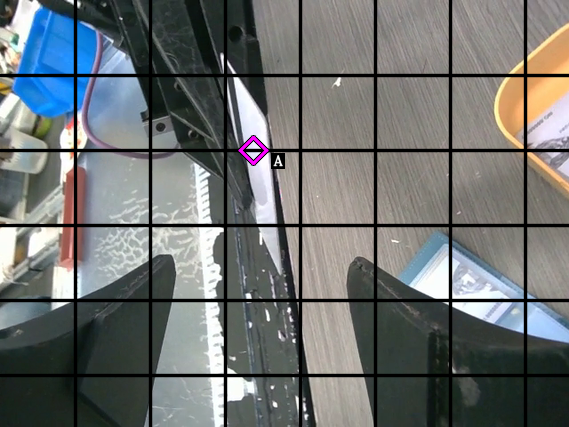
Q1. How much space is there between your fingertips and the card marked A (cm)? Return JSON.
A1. {"estimate_cm": 5.5}

